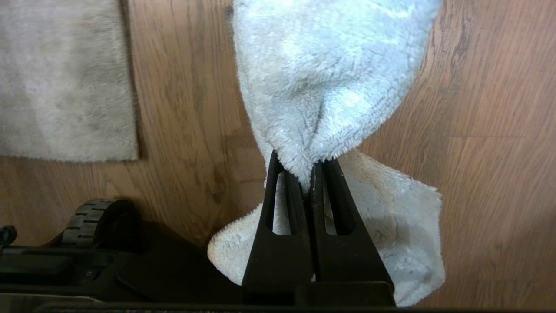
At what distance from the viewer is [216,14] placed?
0.41 m

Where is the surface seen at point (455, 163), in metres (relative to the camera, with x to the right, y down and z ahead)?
(0.314, 0.001, 0.491)

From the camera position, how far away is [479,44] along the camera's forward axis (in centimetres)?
40.7

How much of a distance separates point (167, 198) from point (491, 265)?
26.61 inches

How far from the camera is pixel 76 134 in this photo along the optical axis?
494 mm

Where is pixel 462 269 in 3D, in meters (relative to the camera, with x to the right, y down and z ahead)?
(0.393, 0.226, 0.590)

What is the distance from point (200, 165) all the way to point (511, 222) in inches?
23.99

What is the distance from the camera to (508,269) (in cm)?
58.2

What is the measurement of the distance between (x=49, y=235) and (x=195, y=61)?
501mm

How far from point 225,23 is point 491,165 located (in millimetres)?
511

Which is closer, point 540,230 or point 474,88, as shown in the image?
point 474,88

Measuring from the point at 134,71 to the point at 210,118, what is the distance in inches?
5.54

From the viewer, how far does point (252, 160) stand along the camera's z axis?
0.50 metres

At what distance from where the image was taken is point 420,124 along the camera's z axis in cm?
46.0

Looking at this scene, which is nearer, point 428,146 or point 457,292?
point 428,146

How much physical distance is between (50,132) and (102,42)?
0.20m

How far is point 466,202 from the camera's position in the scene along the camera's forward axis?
0.53m

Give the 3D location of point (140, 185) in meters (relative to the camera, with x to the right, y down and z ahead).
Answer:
(-0.259, 0.043, 0.529)

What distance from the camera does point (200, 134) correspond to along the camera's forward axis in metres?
0.48

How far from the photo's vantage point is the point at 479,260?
578mm

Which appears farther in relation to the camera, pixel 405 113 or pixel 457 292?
pixel 457 292
